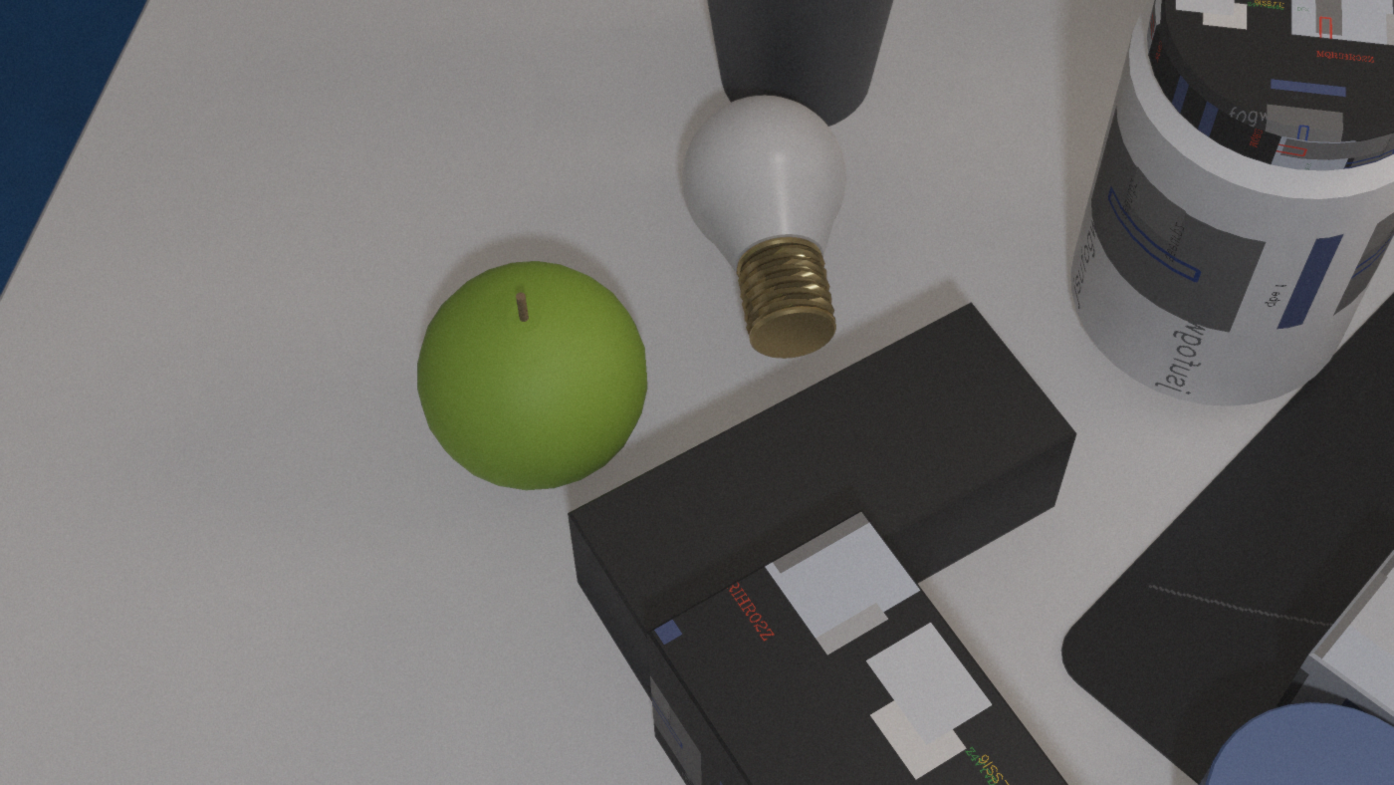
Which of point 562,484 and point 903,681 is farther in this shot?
point 562,484

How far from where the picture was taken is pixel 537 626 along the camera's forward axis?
0.542 m

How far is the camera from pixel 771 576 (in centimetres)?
47.3

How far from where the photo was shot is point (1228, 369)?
55.0 cm

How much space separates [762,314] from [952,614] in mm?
98

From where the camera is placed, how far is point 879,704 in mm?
456

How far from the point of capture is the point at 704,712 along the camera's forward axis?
0.455 meters

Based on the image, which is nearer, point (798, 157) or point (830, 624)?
point (830, 624)

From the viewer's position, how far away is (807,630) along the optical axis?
0.466 m

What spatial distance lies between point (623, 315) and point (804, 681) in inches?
5.04

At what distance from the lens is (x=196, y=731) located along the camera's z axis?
527 mm

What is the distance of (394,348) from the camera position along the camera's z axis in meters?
0.589

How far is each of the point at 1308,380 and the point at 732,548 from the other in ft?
0.605

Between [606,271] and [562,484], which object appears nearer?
[562,484]

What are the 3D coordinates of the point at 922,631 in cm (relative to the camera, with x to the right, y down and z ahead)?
(5.3, 5.6, 46.5)

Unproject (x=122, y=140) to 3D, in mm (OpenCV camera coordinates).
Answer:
(-182, -80, 630)

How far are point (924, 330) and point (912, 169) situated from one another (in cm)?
9.7
